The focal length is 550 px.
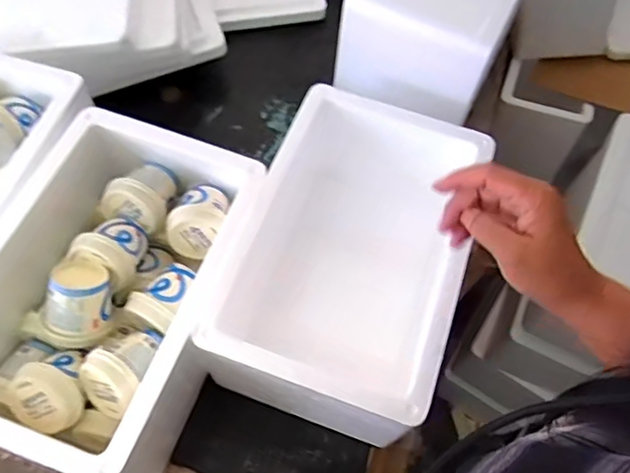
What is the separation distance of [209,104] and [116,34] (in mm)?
181

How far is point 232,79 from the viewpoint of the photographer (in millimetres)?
839

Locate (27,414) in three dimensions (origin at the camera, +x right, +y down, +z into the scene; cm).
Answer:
(-27.3, 16.9, 51.8)

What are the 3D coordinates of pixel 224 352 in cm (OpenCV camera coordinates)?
(-8.1, 10.5, 49.0)

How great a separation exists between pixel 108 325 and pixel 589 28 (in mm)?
939

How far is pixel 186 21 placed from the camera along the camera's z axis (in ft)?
2.541

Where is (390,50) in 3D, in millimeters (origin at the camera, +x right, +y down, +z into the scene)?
(89, -219, 645)

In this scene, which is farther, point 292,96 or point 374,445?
point 292,96

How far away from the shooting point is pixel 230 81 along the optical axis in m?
0.839

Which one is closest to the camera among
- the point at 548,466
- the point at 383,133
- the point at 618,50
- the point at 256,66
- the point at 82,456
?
the point at 548,466

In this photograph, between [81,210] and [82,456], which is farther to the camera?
[81,210]

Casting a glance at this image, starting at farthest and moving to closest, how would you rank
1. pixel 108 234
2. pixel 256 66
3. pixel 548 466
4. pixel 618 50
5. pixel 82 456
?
pixel 618 50 > pixel 256 66 > pixel 108 234 > pixel 82 456 > pixel 548 466

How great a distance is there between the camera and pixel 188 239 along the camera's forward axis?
595 mm

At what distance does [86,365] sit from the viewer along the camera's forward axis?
50.4cm

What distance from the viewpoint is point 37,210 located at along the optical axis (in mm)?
628

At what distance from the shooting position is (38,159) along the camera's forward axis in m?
0.606

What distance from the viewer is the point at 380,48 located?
64.6 centimetres

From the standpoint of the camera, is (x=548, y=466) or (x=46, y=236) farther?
(x=46, y=236)

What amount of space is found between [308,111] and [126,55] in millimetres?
258

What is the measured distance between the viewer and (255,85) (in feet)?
2.778

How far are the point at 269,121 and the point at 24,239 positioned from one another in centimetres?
37.1

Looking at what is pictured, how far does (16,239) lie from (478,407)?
1150 mm

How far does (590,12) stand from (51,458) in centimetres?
103.7
